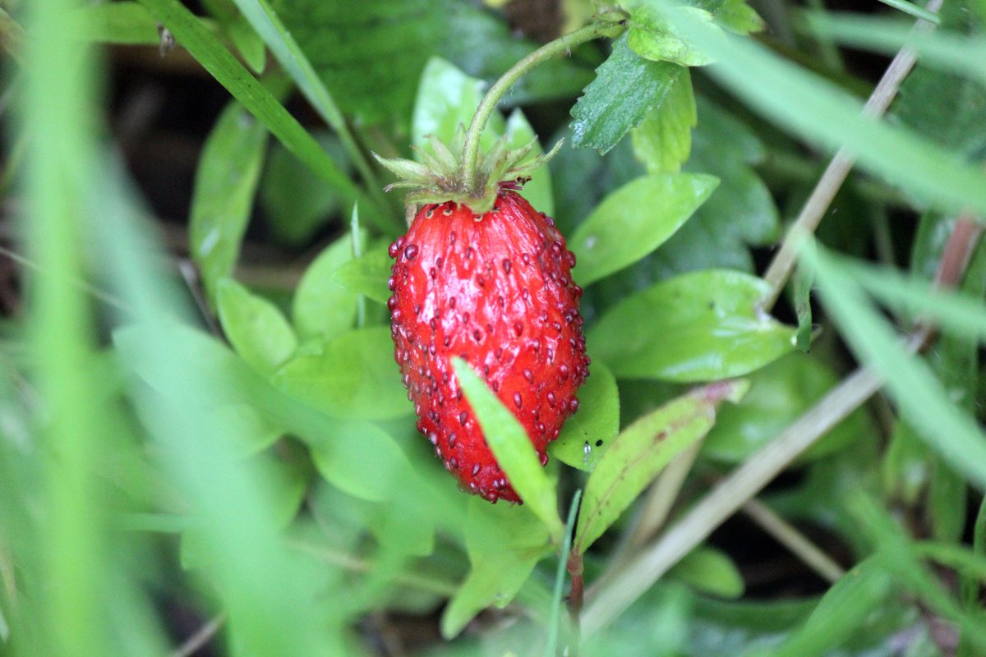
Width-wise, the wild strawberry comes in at 0.5 inches.
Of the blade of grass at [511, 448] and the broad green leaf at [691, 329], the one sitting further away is the broad green leaf.
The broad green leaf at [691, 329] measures 0.3 inches across.
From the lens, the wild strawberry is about 3.3 inches away.
